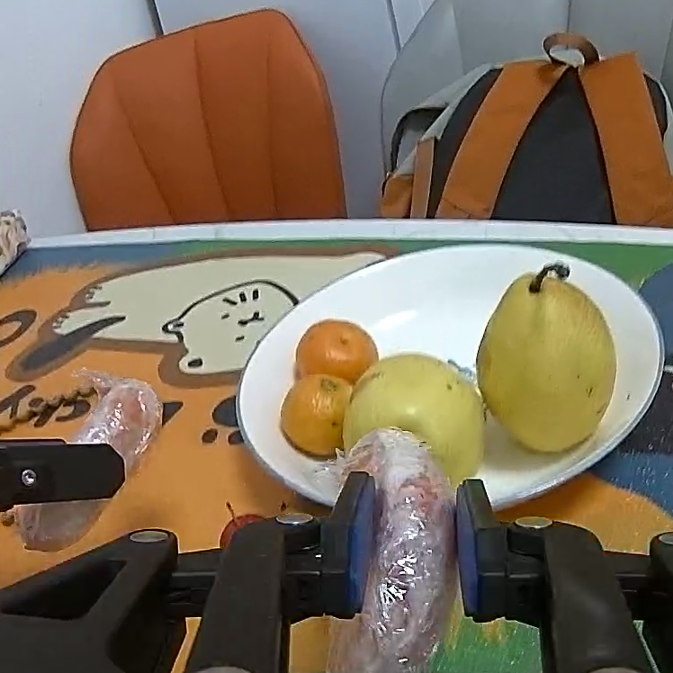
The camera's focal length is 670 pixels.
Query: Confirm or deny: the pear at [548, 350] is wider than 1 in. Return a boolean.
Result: True
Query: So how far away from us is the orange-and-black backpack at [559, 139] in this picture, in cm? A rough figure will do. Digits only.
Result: 71
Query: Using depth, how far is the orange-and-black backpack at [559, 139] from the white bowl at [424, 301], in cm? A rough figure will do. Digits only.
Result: 39
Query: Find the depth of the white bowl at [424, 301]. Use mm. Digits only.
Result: 397
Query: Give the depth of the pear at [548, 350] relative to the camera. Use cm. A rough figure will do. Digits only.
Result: 26
